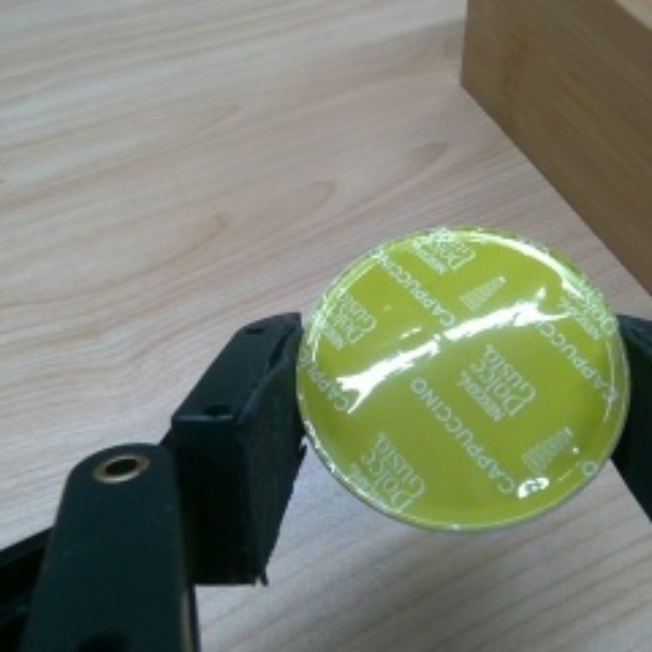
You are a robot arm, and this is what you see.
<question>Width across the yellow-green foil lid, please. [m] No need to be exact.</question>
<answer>0.05 m.</answer>
